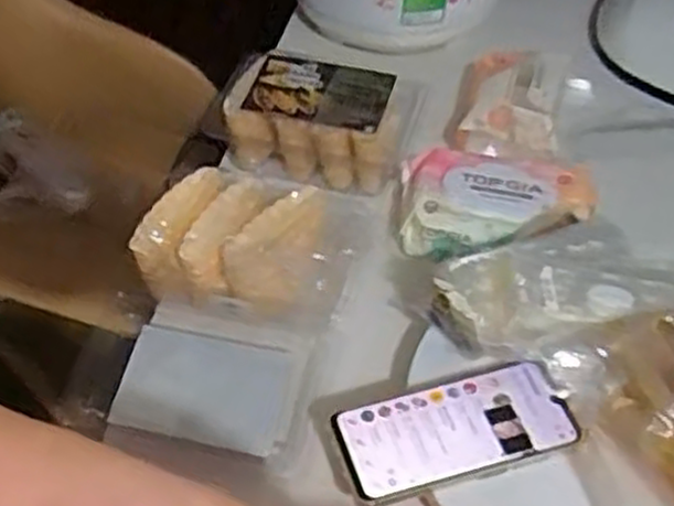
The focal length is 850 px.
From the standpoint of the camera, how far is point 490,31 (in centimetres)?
100.8

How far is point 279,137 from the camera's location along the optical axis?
2.694 ft

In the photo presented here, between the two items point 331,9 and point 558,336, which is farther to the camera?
point 331,9

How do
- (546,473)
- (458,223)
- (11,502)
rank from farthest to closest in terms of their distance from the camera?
(458,223) > (546,473) > (11,502)

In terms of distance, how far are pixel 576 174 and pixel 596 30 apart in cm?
28.9

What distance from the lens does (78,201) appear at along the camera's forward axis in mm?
999

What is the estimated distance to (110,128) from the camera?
1157mm

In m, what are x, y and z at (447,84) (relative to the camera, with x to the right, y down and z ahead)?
(0.131, -0.203, 1.079)

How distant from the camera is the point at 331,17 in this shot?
3.278ft

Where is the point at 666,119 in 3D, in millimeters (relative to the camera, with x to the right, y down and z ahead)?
(342, -137, 952)

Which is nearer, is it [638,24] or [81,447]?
[81,447]

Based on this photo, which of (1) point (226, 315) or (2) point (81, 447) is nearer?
(2) point (81, 447)

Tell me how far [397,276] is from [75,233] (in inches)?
16.31

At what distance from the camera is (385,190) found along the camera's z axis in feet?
2.774

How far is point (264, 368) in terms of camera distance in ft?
2.207

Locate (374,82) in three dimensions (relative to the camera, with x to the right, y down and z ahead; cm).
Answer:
(3.4, -16.3, 84.5)

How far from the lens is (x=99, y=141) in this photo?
45.40 inches

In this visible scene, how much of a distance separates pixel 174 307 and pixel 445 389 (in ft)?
0.784

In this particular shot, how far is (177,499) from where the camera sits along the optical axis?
0.347 m

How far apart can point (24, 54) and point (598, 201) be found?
771 millimetres

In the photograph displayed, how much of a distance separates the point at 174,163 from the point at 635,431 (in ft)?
2.412

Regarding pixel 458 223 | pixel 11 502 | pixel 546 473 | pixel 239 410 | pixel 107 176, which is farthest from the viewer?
pixel 107 176

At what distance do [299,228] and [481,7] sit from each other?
1.332 ft
